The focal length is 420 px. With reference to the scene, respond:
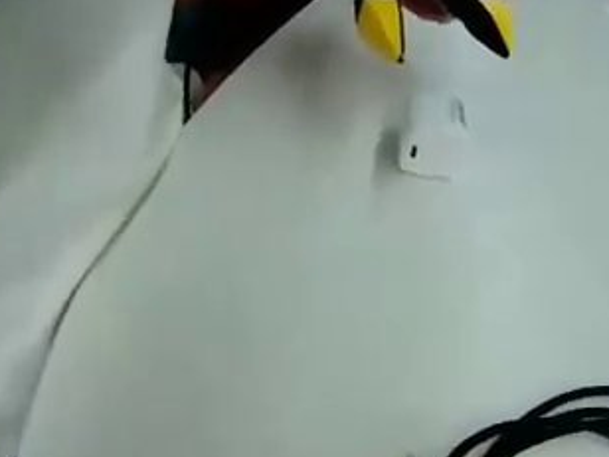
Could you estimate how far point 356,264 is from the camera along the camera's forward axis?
0.198m

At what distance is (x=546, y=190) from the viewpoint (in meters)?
0.235

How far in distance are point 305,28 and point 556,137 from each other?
0.969 feet

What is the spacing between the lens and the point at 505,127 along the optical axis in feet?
0.944

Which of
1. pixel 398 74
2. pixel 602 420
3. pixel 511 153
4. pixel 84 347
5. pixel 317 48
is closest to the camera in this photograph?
pixel 602 420

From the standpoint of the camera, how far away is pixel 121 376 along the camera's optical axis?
0.542ft

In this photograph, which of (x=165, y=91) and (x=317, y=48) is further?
(x=317, y=48)

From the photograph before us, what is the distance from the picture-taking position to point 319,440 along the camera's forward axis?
5.54 inches

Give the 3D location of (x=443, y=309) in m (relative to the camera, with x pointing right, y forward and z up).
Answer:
(0.062, 0.177, -0.036)

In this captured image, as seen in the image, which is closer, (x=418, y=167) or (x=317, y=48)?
(x=418, y=167)

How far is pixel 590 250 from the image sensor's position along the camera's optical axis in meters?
0.198

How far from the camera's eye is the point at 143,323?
0.183 m

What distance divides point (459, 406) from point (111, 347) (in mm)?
158

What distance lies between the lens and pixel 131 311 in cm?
18.9

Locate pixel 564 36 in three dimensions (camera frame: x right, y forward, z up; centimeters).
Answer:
(35.4, 50.0, 31.8)

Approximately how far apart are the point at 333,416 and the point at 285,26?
431mm

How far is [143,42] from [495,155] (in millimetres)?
254

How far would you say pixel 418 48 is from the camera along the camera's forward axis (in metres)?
0.395

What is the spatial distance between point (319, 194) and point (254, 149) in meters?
0.064

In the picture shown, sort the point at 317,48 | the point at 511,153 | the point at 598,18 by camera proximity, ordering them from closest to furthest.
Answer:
the point at 511,153
the point at 317,48
the point at 598,18

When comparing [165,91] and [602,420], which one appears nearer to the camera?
[602,420]

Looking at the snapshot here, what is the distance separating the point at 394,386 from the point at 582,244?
145 mm

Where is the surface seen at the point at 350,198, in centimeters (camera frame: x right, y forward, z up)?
(2.5, 23.1, 1.6)
